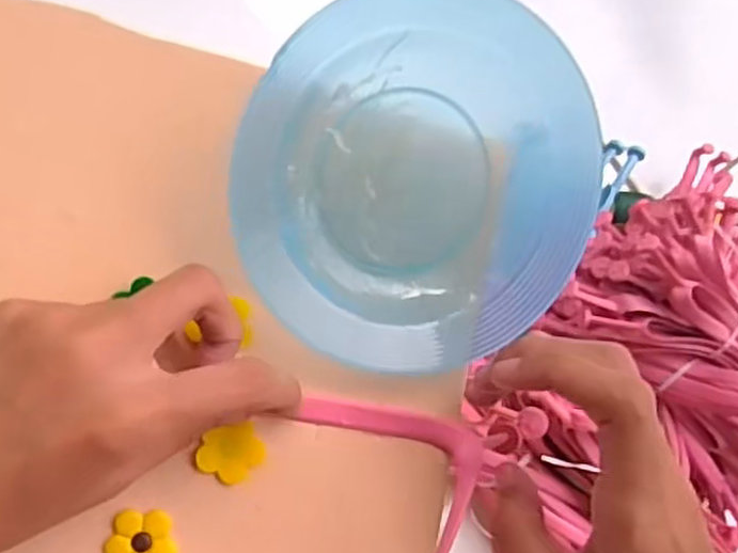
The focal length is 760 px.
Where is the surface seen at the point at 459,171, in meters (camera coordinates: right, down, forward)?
(0.033, -0.039, 0.287)

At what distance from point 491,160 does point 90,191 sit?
0.146m

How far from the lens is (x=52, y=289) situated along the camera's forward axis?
257 mm

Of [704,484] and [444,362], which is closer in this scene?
[444,362]

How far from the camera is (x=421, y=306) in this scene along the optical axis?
284mm

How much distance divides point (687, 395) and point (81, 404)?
422mm

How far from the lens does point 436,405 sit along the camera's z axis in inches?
11.20

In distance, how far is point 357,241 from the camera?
0.905 feet

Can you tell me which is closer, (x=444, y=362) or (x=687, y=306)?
(x=444, y=362)

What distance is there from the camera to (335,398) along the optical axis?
0.901 feet

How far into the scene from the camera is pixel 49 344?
0.691 ft

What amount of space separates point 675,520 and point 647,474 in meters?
0.021

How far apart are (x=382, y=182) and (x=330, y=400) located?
81 mm

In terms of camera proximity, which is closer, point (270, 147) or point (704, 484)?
point (270, 147)

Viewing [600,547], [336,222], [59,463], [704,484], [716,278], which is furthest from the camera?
[704,484]

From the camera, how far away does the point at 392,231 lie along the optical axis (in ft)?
0.925

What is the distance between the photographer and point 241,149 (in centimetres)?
24.1

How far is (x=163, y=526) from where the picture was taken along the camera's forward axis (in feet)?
0.843

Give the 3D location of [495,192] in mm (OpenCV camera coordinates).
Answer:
(46, -31, 291)

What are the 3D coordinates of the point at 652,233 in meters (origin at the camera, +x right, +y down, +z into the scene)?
(0.170, -0.026, 0.481)

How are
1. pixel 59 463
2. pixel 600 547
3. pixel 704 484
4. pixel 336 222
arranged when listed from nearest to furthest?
pixel 59 463 → pixel 600 547 → pixel 336 222 → pixel 704 484

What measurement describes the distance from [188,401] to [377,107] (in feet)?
0.408

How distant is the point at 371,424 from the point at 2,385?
0.128 metres
